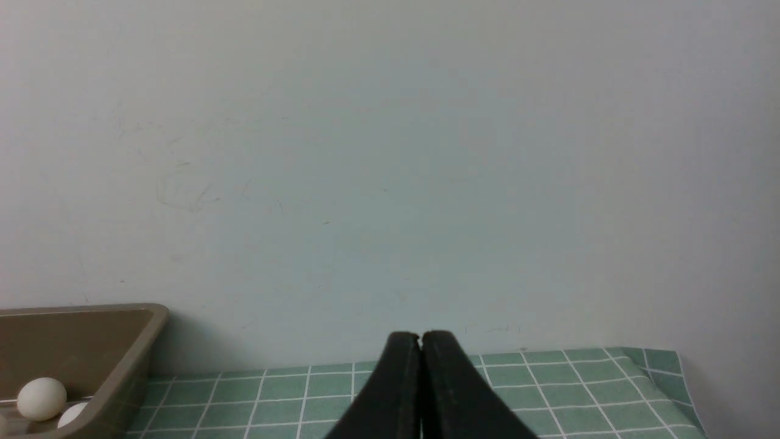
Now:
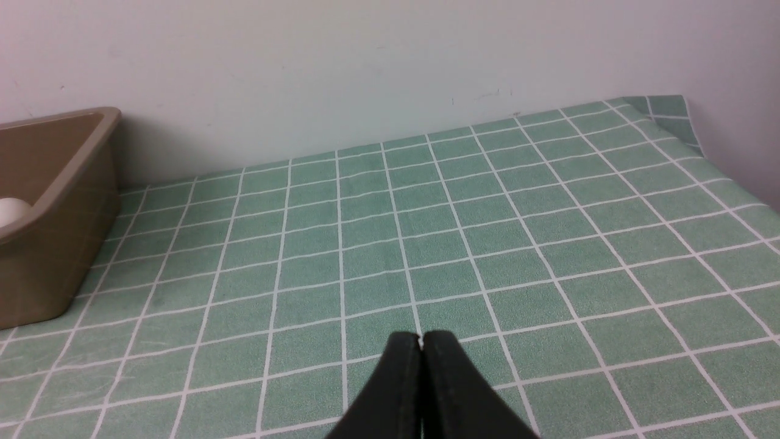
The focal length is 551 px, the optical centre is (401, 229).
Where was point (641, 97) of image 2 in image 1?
[639, 349]
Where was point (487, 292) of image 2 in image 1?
out of view
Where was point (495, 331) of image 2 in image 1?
out of view
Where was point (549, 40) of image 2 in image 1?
[555, 291]
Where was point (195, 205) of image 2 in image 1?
[215, 406]
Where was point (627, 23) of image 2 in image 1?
[625, 286]
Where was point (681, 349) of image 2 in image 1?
out of view
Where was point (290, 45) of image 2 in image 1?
[330, 271]
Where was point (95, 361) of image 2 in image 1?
out of view
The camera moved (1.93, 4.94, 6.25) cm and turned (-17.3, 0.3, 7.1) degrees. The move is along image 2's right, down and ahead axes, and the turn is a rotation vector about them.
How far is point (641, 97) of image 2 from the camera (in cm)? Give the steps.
Same point in image 1: (639, 349)
Lens distortion: small
Without the rotation = (639, 349) rotated by (17.3, -0.3, -7.1) degrees = (635, 151)
Disparity in y = 151 - 97 = 54 px
Pixels from centre = 151 - 229 = -78 px
Depth = (focal length * move down - pixels from centre * move ahead) / disparity = (551 * 4.94 - (-78) * 6.25) / 54 = (2721.94 - (-487.5)) / 54 = 3209.44 / 54 = 59.4 cm
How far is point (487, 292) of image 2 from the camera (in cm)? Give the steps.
Same point in image 1: out of view, so can't triangulate
Estimated depth ≈ 37.3 cm
